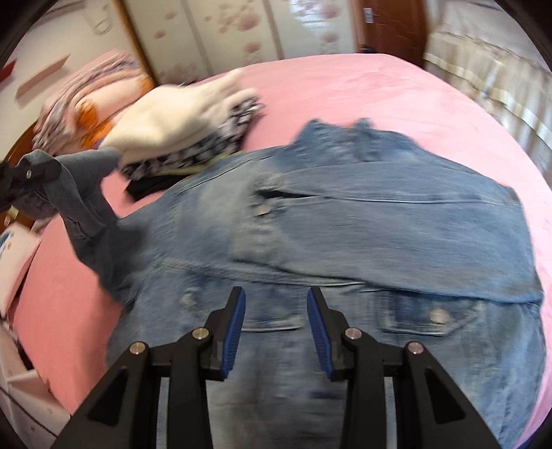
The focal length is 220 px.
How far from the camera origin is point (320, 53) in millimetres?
1481

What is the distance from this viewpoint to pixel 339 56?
0.920 m

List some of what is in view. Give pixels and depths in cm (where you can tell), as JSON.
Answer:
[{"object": "wardrobe", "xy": [222, 26]}, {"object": "wooden door", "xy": [391, 22]}, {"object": "sleeve", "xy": [82, 191]}, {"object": "pink bed", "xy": [363, 89], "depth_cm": 50.4}, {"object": "blue denim jacket", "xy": [363, 233], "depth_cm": 22.5}]

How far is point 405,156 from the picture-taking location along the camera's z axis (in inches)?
10.59

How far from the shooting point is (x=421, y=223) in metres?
0.214

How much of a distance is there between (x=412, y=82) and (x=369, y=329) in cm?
78.1

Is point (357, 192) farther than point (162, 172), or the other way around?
point (162, 172)

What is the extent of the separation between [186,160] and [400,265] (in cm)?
38.4

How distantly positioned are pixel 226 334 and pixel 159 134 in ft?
1.233

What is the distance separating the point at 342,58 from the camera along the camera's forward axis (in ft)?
2.849

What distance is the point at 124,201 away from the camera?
42.0 centimetres

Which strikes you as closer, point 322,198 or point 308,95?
point 322,198

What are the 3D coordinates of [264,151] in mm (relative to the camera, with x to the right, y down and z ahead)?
(-19, -125, 352)

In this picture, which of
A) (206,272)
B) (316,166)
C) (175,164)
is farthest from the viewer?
(175,164)

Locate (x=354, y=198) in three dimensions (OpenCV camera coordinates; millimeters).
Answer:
(98, -34, 255)

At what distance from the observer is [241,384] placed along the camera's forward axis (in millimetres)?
143

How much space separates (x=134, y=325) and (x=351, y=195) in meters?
0.312

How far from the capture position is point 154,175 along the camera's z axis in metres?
0.389
